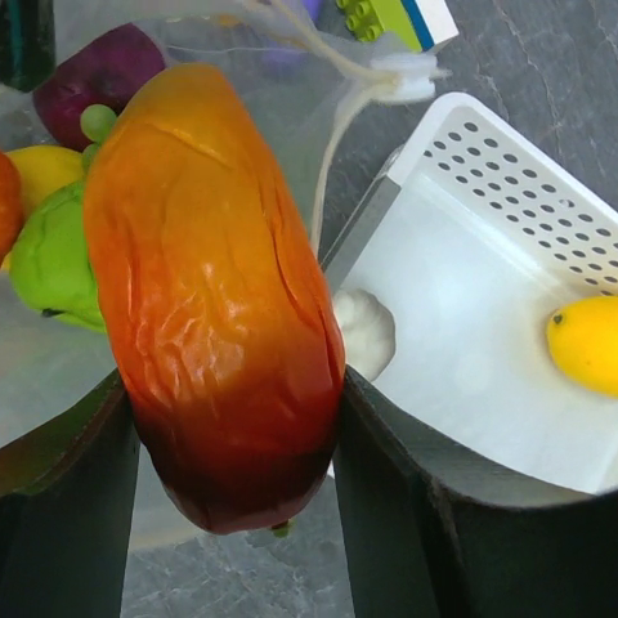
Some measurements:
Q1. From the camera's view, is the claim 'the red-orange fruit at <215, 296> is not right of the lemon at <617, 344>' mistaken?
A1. No

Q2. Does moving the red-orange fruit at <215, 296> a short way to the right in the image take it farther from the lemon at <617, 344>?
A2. No

